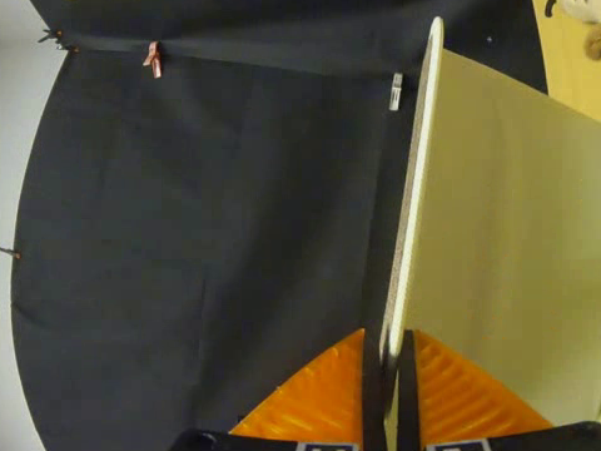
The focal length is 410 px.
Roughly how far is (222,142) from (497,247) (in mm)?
907

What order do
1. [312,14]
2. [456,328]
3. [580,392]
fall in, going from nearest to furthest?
[456,328], [580,392], [312,14]

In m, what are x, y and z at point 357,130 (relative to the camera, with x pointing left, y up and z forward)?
(-0.138, 0.269, 0.990)

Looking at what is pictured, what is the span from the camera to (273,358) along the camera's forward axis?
93.4 cm

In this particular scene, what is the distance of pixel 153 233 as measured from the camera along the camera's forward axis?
97.6 cm

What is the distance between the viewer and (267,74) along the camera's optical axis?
1.02m

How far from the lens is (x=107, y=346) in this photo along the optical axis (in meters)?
0.94

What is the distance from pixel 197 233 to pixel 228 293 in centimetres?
17.7

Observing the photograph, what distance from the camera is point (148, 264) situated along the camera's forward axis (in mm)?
966

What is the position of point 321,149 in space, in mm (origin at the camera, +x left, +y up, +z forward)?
(-48, 211, 989)

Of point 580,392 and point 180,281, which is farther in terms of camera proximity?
point 180,281

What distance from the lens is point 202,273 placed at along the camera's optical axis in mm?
961

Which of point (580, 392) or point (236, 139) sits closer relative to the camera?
point (580, 392)

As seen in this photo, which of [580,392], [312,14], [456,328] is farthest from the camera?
[312,14]

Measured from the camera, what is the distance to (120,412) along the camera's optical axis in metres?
0.92

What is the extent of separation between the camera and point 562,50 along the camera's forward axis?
0.55 m

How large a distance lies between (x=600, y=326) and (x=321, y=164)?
0.83m

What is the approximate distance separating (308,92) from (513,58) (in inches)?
21.49

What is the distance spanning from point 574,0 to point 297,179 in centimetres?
73.7

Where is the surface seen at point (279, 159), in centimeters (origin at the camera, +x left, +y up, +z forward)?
(5.3, 18.0, 99.0)

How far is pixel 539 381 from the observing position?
0.607 feet

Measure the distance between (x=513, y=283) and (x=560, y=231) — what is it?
0.161 feet
